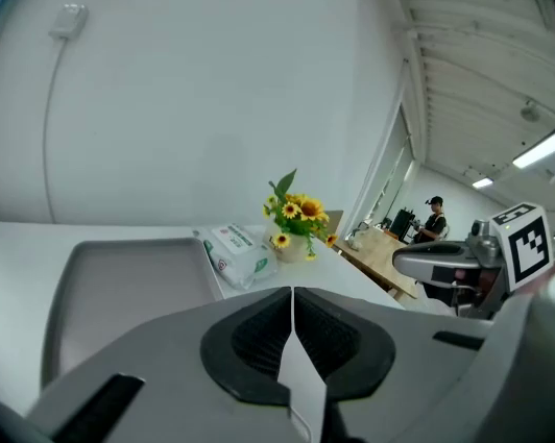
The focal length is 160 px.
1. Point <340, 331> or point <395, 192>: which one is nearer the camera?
point <340, 331>
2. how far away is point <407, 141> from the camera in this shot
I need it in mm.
2266 mm
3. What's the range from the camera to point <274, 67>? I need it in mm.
410 mm
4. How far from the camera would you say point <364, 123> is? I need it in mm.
905 mm
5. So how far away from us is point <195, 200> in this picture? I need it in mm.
516 mm
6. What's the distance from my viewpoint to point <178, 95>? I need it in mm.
321 mm
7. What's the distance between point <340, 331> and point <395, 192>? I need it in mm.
4600 mm
